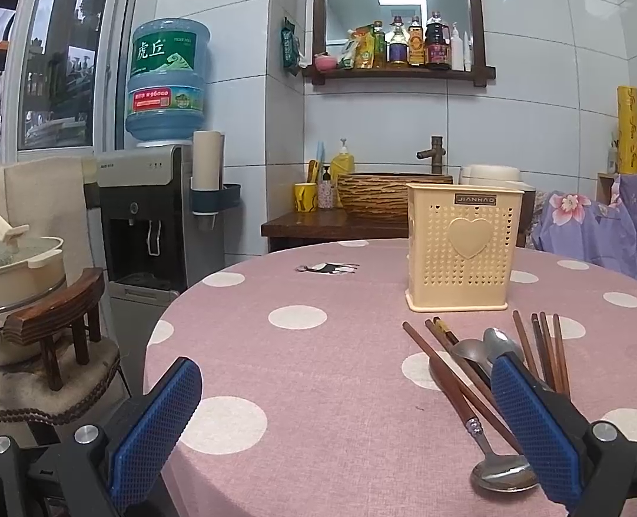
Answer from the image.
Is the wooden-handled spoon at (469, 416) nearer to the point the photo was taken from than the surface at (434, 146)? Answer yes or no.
Yes.
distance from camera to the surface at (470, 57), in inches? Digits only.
46.4
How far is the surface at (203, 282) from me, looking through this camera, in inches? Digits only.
22.0
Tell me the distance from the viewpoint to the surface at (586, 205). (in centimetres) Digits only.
82.8
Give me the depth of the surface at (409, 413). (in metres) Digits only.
0.249
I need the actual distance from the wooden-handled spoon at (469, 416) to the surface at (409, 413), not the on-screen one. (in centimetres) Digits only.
4.6
